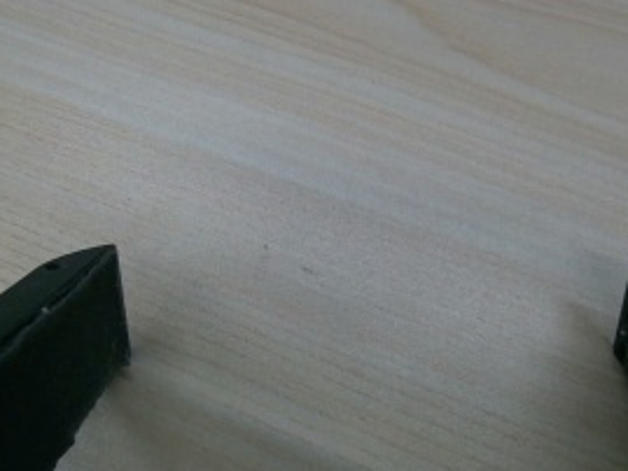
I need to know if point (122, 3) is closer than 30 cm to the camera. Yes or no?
yes
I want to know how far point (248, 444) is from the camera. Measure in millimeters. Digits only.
90
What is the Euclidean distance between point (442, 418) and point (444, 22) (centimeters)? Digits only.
10.1
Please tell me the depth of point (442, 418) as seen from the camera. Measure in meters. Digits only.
0.091
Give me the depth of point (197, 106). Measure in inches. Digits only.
4.9
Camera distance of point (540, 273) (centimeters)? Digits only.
10.2
